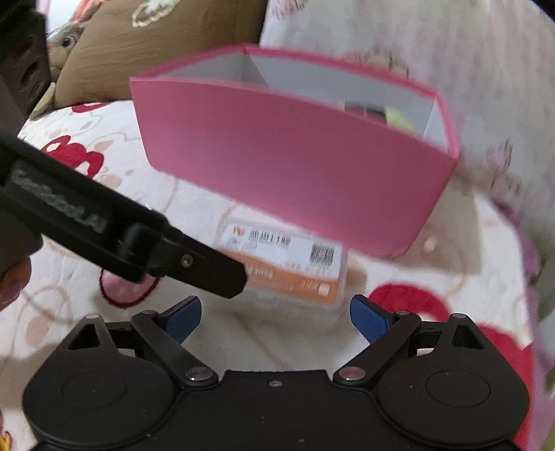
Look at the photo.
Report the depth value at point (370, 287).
Roughly 182 mm.
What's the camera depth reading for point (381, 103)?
Roughly 279 mm.
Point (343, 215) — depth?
Roughly 187 mm.
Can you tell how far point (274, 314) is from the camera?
Roughly 152 mm.
